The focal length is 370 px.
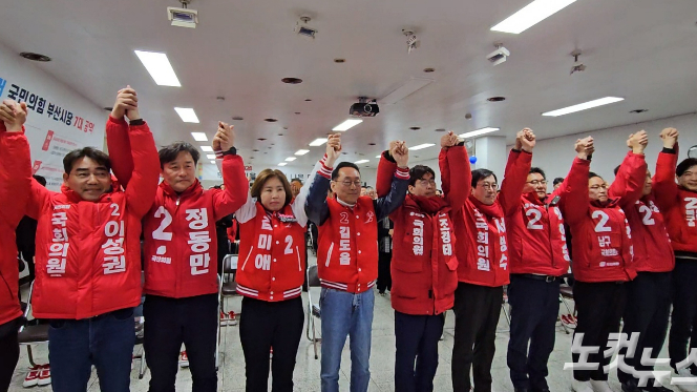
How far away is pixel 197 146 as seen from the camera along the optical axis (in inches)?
490

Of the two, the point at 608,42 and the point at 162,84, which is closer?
the point at 608,42

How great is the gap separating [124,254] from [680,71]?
659 centimetres

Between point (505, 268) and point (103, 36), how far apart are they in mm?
4603

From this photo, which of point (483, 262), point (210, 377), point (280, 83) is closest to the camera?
point (210, 377)

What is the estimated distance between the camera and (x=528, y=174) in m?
2.63

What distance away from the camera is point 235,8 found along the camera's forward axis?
3.36 m

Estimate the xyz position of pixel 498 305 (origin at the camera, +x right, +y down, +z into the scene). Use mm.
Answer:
(1005, 733, 2451)

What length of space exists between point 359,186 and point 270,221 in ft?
1.90

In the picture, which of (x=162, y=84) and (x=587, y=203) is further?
(x=162, y=84)

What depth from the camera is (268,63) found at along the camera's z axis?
474 cm

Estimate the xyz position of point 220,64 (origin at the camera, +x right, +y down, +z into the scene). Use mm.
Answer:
(-1667, -1717, 4790)

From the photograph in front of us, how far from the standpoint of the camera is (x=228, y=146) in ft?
6.48

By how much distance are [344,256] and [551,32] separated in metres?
3.32

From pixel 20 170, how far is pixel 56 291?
1.86 ft

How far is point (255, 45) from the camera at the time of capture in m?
4.18

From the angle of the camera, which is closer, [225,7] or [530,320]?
[530,320]

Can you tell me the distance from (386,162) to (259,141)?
31.7 ft

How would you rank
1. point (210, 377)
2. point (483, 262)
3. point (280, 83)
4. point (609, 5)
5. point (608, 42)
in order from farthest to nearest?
point (280, 83) > point (608, 42) > point (609, 5) > point (483, 262) > point (210, 377)

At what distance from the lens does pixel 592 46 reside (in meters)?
4.06

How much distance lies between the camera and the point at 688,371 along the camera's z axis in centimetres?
307

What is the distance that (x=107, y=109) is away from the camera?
288 inches

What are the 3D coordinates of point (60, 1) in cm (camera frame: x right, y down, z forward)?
(-257, -174, 329)
